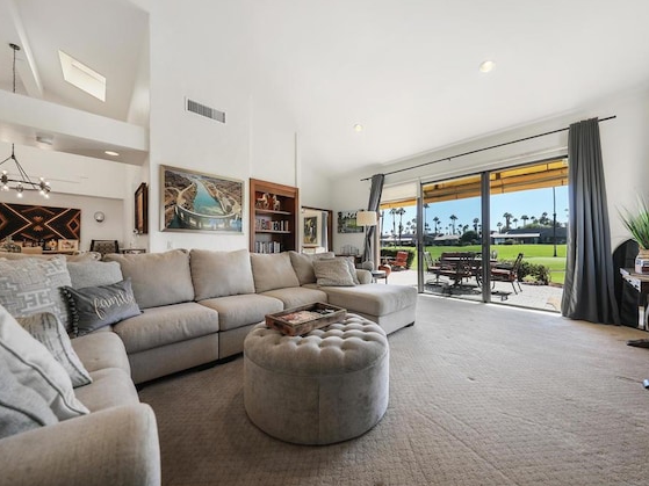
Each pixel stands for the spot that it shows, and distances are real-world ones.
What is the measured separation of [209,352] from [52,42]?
4821 millimetres

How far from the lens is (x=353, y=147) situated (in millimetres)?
5280

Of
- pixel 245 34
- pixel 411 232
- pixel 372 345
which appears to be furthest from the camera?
pixel 411 232

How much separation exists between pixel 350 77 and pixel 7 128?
3.93 meters

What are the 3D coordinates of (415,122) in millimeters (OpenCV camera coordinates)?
(1439, -1928, 4235)

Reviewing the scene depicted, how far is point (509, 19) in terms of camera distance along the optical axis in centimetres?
260

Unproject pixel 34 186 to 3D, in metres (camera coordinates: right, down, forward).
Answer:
(-5.28, -1.04, 4.70)

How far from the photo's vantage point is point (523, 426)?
4.78 ft

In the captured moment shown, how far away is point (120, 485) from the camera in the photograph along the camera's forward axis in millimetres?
519

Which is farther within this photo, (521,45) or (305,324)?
(521,45)

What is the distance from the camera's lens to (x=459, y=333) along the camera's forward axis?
2892 mm

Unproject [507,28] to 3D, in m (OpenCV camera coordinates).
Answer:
(1.83, -2.15, 2.68)

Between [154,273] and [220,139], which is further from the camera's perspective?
[220,139]

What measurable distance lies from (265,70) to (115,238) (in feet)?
17.4

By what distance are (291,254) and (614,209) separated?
3.96 meters

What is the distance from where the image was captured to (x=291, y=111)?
4.63m

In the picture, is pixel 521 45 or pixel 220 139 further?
pixel 220 139

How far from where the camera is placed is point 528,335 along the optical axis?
2.82 m

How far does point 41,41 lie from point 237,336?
16.3ft

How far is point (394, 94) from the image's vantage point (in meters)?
3.81

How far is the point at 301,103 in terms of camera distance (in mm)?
4382

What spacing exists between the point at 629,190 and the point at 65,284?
5497 millimetres

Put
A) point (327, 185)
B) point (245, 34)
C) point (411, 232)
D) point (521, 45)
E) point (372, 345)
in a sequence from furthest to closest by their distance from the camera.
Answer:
point (327, 185) → point (411, 232) → point (245, 34) → point (521, 45) → point (372, 345)
